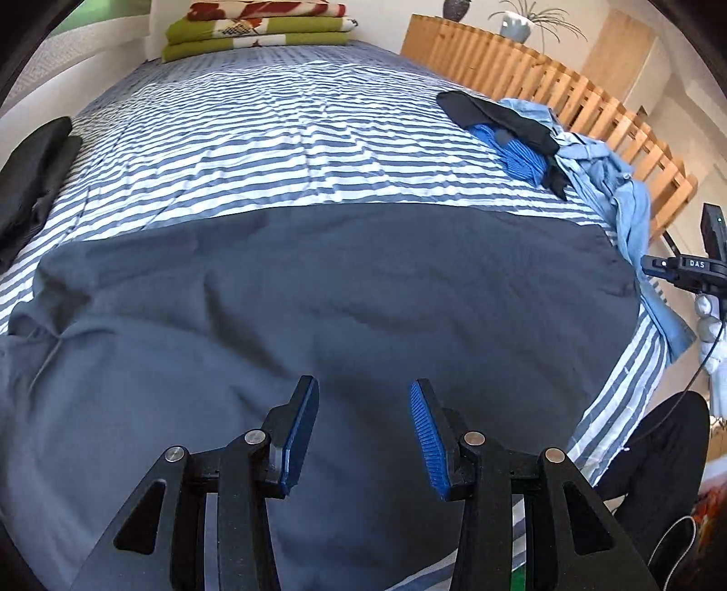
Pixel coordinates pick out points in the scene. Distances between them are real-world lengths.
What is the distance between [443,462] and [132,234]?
0.27 metres

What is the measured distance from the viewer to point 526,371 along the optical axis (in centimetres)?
18.1

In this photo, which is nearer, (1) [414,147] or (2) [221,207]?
(2) [221,207]

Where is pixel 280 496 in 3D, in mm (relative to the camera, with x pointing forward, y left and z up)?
(62, 22, -51)

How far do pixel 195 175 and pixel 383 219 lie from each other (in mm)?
191

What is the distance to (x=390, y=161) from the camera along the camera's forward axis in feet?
0.91

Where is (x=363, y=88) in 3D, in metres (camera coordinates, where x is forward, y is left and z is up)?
(0.419, -0.003, 0.422)

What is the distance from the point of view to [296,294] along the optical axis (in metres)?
0.18

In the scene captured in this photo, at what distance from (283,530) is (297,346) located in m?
0.11

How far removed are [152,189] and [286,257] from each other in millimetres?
176

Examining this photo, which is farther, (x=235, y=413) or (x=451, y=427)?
(x=235, y=413)

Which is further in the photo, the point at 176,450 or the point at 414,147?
the point at 414,147

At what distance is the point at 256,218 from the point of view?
20.4 cm

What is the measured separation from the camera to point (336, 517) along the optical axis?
11.9 centimetres

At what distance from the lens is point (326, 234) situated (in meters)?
0.21

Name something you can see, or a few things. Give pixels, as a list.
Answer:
- wooden slatted rail (545, 77)

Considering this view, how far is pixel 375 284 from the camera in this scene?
7.62 inches

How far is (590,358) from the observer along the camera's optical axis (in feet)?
0.66
